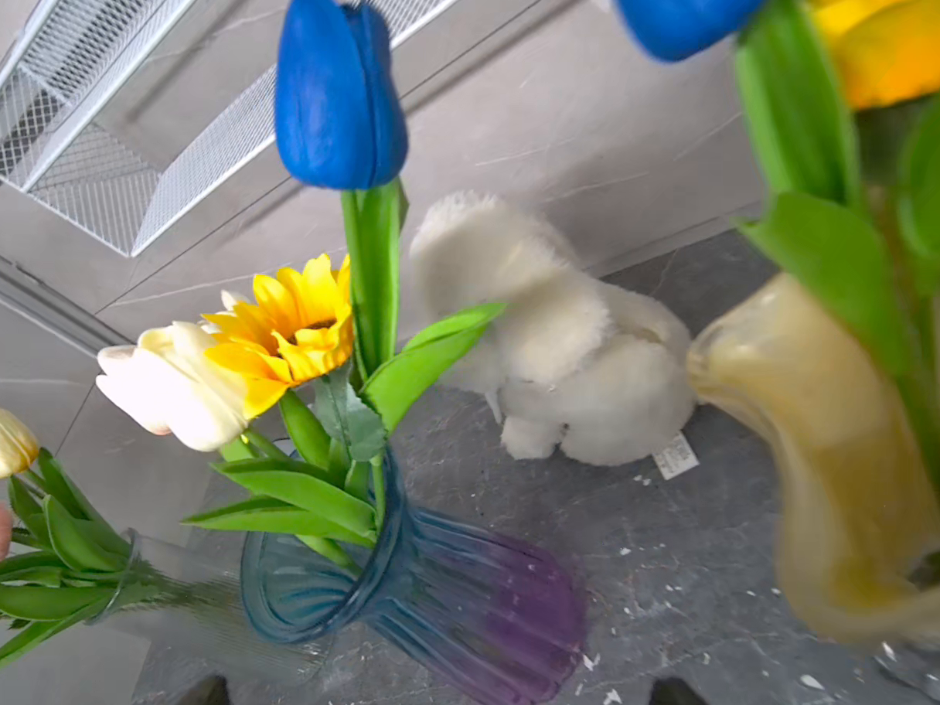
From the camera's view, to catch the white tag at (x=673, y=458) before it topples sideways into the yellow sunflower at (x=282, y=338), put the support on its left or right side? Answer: left
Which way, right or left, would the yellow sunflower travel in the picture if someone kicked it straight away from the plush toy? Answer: left
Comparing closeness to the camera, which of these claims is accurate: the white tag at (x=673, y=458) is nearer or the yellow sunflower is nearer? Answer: the yellow sunflower is nearer
